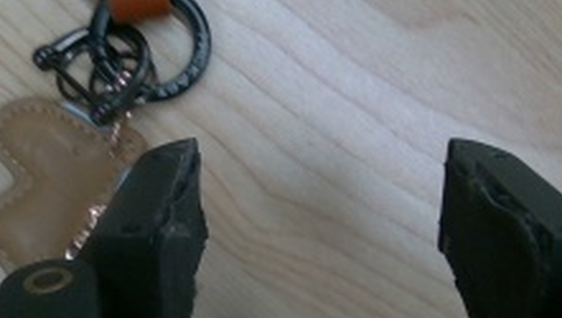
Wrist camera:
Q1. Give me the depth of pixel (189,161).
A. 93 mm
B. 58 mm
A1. A.

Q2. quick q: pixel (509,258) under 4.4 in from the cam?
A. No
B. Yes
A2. B.

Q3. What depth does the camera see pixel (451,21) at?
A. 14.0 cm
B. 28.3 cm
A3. A.

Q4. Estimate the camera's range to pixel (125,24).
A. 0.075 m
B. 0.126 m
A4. B.

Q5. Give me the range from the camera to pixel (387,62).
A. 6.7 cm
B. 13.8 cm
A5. B.

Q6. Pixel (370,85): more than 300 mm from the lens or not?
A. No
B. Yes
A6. A.

